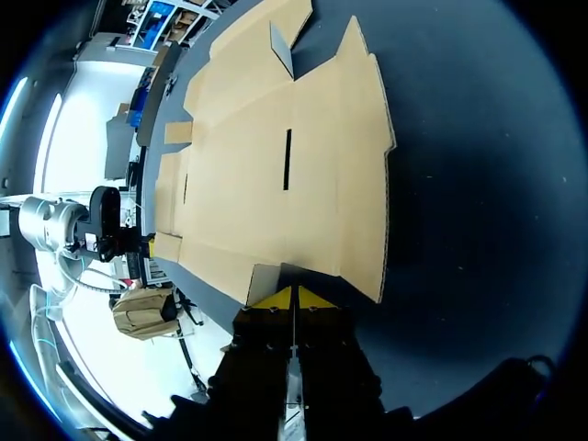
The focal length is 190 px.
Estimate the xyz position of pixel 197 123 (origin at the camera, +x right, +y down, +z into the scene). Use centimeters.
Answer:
(-14.4, -14.2, 23.0)

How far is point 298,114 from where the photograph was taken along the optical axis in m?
0.120

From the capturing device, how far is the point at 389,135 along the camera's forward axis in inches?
3.23

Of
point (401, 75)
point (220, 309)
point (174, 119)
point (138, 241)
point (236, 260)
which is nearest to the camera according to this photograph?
point (401, 75)

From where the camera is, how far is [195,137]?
231 millimetres

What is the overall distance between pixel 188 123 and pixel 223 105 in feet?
0.302

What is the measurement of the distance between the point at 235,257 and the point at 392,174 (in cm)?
14.0

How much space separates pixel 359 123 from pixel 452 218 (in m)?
0.068

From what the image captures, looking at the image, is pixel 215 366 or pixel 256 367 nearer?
pixel 256 367

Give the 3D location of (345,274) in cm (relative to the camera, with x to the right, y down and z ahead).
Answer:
(2.7, 2.9, 10.1)

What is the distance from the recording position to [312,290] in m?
0.116

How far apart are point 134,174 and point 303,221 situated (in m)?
1.398

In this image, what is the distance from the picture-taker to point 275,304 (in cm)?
8.6

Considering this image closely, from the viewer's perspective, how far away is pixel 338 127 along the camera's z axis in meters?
0.101

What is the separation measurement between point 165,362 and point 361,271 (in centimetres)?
428.0

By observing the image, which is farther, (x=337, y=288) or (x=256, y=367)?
(x=337, y=288)

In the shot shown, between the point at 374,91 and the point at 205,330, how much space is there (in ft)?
8.791

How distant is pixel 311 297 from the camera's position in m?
0.093

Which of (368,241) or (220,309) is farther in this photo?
(220,309)

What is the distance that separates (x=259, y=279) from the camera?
114 millimetres

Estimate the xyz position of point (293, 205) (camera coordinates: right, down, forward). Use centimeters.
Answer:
(-0.2, -1.0, 12.5)

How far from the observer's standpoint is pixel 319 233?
0.368ft

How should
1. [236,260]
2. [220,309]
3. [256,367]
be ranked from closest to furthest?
1. [256,367]
2. [236,260]
3. [220,309]
